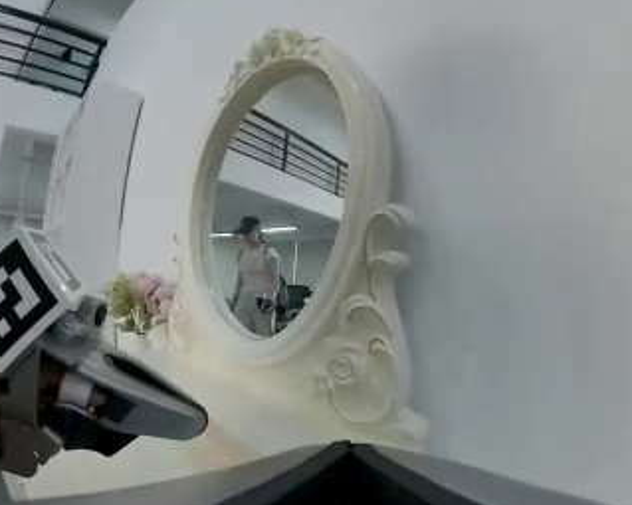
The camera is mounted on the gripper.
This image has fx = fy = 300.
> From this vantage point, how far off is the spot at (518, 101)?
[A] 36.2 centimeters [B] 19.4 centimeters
A
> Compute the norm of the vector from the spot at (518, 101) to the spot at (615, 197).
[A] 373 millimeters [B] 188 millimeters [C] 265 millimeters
B
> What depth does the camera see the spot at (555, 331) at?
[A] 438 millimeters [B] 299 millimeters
B
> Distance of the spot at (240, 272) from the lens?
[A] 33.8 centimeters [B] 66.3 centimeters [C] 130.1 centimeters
B
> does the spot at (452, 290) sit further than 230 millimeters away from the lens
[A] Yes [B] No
A
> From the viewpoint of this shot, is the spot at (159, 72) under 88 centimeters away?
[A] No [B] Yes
A
